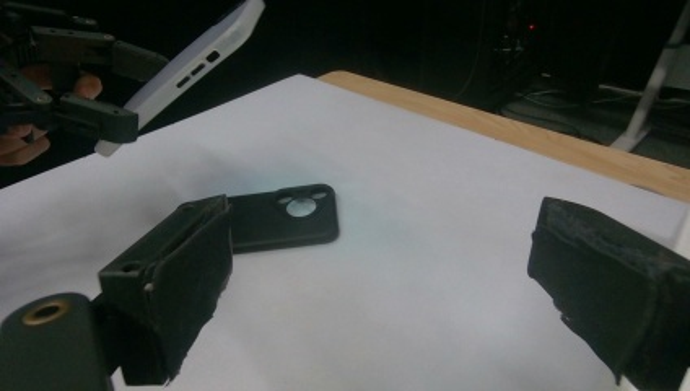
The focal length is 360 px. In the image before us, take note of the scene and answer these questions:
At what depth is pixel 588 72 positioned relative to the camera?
147.0 centimetres

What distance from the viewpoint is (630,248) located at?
0.217ft

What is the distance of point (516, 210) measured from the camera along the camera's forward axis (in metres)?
0.33

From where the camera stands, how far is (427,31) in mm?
1484

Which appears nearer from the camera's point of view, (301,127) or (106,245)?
(106,245)

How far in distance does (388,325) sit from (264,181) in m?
0.22

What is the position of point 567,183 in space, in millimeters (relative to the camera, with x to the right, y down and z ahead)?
(224, -12, 353)

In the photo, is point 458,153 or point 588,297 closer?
point 588,297

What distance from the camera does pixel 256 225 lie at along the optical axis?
332 mm

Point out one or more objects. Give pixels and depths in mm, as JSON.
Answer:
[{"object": "lifted case", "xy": [187, 69], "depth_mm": 206}]

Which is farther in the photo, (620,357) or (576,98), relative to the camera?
(576,98)

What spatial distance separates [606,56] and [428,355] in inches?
63.14

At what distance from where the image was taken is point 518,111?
5.760 feet

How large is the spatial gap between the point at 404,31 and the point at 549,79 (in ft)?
3.31

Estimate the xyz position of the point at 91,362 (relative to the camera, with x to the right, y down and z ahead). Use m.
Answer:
(-0.035, 0.023, 0.048)

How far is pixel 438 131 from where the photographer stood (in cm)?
45.7

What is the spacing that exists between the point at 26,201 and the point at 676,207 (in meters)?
0.68

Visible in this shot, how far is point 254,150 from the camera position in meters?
0.46
